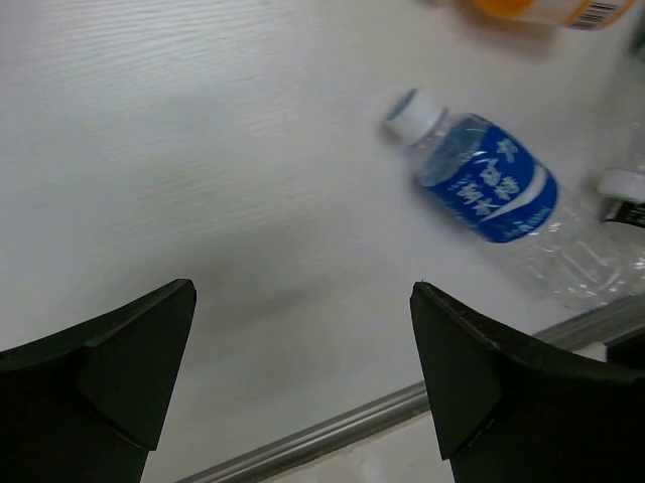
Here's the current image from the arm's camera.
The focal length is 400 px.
Is the orange bottle near (588, 19) on the gripper's right or left side?
right
